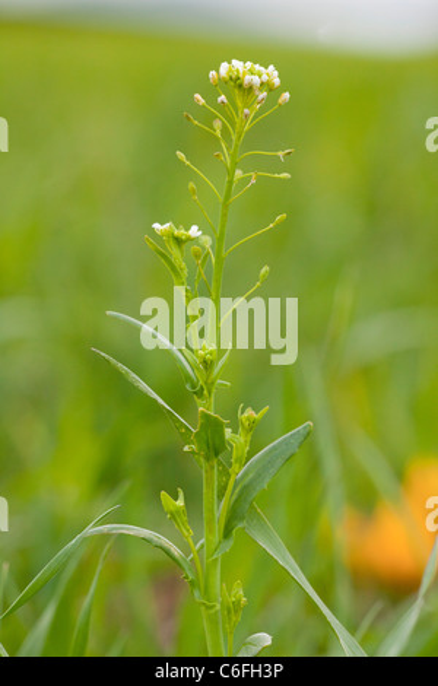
Q1. Could you estimate how far the flower cluster at pixel (247,76) is from the camera? I need it in centimeters. Answer in a sentence.
A1. Relative to the camera, the flower cluster at pixel (247,76) sits at a depth of 28.7cm.

Q2. Find the distance between the green stem at pixel (212,466) and the camera. I need it in centimeters. Answer in a sentence.
A2. The camera is separated from the green stem at pixel (212,466) by 30.0cm.

Q3. Let me know the depth of the green leaf at pixel (297,574). I need it in centimeters. Answer in a sentence.
A3. The z-distance from the camera to the green leaf at pixel (297,574) is 29.9cm.

